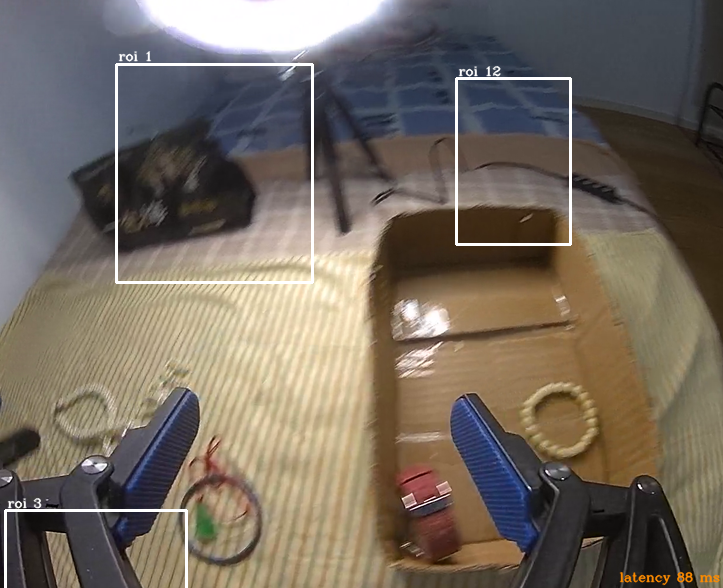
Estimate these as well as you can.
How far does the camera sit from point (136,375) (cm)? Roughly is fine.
31cm
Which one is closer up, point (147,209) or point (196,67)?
Point (147,209)
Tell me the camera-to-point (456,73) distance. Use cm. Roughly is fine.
80cm
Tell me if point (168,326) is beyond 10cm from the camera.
Yes
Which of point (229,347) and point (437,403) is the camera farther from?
Point (229,347)
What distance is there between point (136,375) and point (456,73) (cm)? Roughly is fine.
95cm
